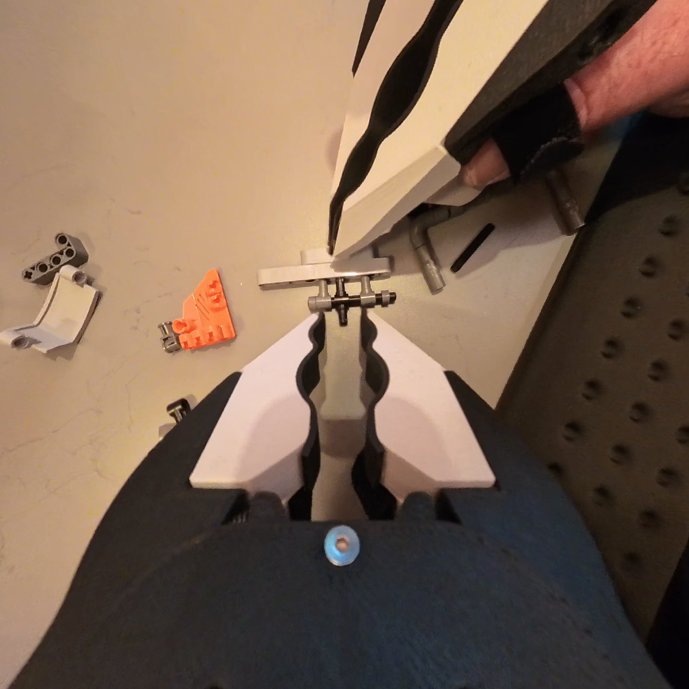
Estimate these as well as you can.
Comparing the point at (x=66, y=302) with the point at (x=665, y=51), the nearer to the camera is the point at (x=665, y=51).
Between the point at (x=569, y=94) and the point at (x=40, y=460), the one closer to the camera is the point at (x=569, y=94).
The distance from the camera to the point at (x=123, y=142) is 16 cm.
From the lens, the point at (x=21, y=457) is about 16 cm away.
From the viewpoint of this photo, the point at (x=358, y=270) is 15 cm away.
